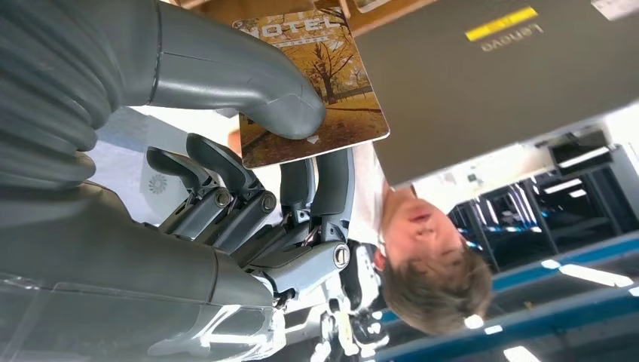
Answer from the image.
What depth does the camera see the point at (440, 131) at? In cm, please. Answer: 30.6cm
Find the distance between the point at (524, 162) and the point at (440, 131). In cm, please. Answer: 277.3cm
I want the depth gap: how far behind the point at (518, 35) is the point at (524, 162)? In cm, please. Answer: 228.4cm
